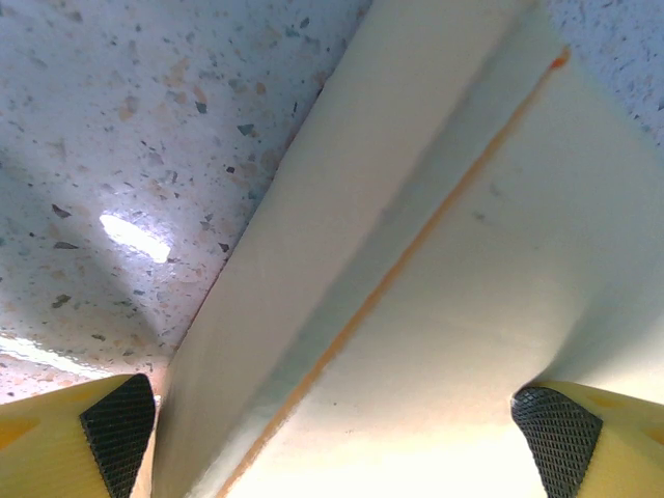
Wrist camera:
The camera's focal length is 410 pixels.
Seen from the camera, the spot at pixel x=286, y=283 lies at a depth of 7.0 cm.
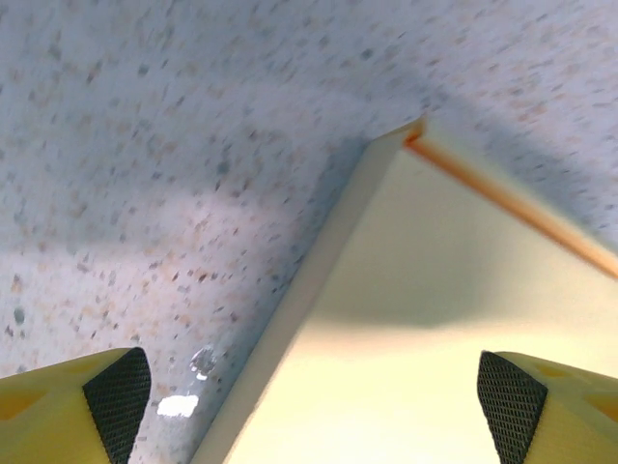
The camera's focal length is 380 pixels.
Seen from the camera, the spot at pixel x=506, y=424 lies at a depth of 8.1 cm.
